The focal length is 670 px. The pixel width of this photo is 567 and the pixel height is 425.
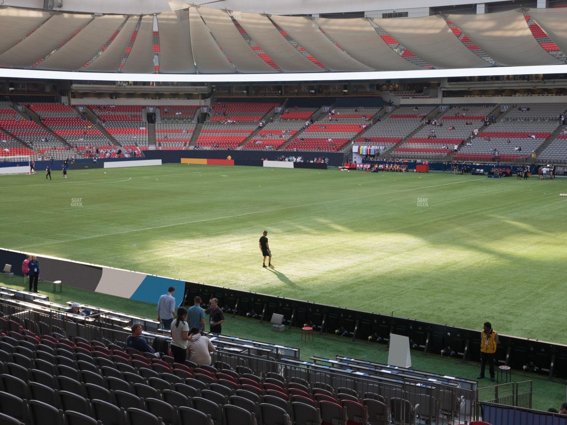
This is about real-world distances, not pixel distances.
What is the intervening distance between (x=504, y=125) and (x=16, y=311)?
66.8 metres

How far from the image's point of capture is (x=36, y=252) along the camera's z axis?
88.0ft

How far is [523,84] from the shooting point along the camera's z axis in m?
76.9

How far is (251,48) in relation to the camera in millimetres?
80191

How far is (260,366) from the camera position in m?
12.7

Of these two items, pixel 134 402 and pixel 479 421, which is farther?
pixel 479 421

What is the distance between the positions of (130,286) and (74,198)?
25.4m

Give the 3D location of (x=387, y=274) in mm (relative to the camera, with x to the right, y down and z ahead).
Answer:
(3574, 2114, 22763)

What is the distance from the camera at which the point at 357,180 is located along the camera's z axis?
58.8 meters

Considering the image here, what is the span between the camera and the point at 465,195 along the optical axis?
4561 cm

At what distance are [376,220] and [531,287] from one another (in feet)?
47.0

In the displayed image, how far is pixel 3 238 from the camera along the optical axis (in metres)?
29.8

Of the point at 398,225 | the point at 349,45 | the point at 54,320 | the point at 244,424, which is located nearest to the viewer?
the point at 244,424

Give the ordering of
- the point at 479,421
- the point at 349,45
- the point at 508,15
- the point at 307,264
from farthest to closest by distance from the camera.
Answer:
the point at 349,45
the point at 508,15
the point at 307,264
the point at 479,421

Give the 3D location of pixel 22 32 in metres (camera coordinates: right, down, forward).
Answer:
(-26.94, -18.66, 71.20)

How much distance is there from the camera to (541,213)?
1422 inches

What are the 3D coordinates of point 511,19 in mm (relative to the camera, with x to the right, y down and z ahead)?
(21731, -18445, 62863)

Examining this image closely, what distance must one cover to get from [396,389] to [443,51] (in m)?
64.2

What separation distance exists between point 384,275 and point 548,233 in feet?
36.6

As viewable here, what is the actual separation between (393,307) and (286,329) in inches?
124

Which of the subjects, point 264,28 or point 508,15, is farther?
point 264,28

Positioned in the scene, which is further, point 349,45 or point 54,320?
point 349,45

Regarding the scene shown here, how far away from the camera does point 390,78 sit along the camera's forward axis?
77.6 meters
